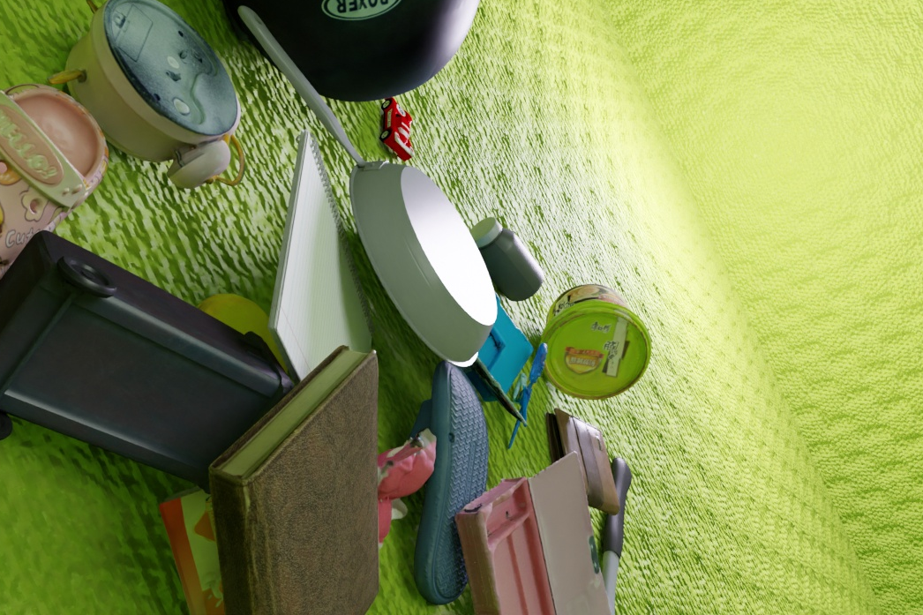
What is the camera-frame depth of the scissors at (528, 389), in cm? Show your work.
Opposite edges: (543, 342), (510, 448)
Real size across the line of sight ≈ 12.6 cm
Size in pixels = √((543 - 510)² + (448 - 342)²) = 111 px
Focal length ≈ 810 px
Depth = focal length · real size / size in pixels = 810 · 12.6 / 111 = 91.9 cm
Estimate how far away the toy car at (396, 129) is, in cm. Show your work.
Opposite edges: (394, 98), (396, 156)
Real size across the line of sight ≈ 6.8 cm
Size in pixels = √((396 - 394)² + (156 - 98)²) = 58 px
Depth = focal length · real size / size in pixels = 810 · 6.8 / 58 = 95.0 cm
